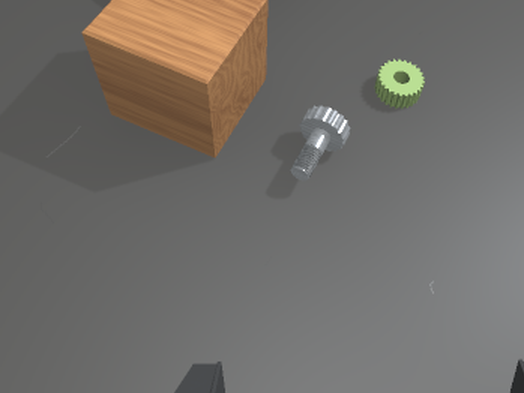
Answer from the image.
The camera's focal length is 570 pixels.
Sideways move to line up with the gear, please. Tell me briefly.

2.3 cm right or so.

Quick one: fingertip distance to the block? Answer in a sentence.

I estimate 12.5 cm.

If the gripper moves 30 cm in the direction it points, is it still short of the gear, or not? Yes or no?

No

